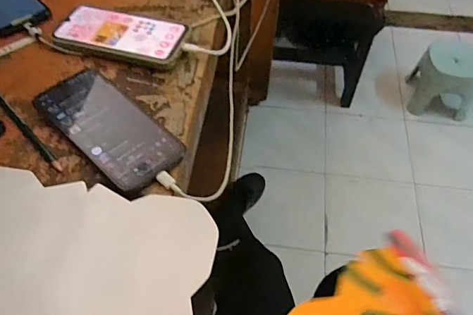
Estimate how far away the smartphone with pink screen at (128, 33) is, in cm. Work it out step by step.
Edge pixels: (59, 24), (180, 51)
Real size ~ 15.2 cm
Size in the image = sqrt((180 - 59)**2 + (51 - 24)**2) = 124 px
Focal length ~ 400 px
Distance = focal length * real size / size in the image = 400 * 15.2 / 124 = 49.0 cm
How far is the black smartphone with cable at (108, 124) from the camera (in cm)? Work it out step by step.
Edge pixels: (55, 84), (155, 180)
Real size ~ 14.4 cm
Size in the image = sqrt((155 - 55)**2 + (180 - 84)**2) = 139 px
Distance = focal length * real size / size in the image = 400 * 14.4 / 139 = 41.4 cm
